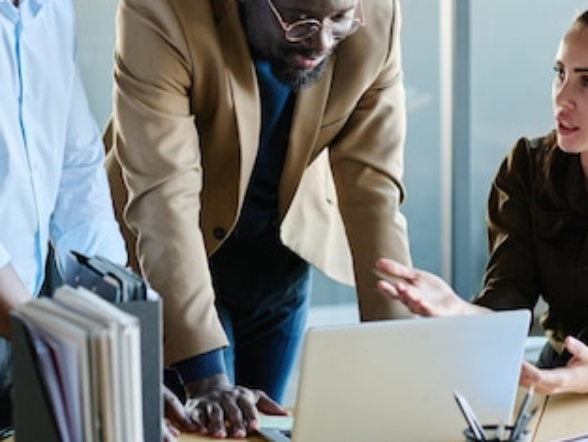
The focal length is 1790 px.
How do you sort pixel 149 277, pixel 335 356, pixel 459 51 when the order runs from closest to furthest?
pixel 335 356
pixel 149 277
pixel 459 51

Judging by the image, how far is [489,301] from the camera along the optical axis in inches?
128

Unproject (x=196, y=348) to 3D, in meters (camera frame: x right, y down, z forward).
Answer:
(-0.15, 0.20, 2.85)

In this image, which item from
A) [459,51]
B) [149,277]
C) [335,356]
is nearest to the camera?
[335,356]

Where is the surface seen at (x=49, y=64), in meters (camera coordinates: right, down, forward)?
(-0.39, -0.25, 2.88)

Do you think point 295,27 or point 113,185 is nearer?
point 295,27

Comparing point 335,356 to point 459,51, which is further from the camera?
point 459,51

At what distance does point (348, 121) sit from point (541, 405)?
65 cm

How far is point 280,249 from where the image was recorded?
3338mm

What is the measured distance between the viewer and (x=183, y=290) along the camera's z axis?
2.91m

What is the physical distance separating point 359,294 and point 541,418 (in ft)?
1.59

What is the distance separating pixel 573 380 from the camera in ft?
9.27

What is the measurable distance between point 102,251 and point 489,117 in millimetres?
2392

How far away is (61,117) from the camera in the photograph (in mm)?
2911

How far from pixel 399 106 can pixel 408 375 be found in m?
0.79

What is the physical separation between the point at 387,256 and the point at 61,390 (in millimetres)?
1195

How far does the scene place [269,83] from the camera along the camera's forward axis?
3083 mm

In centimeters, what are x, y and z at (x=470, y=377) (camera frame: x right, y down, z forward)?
(25, 22, 256)

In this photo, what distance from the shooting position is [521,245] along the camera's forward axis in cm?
326

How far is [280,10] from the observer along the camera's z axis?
2827mm

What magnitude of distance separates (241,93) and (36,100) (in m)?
0.36

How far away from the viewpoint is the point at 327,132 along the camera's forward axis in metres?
3.15

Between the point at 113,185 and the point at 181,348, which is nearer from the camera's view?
the point at 181,348
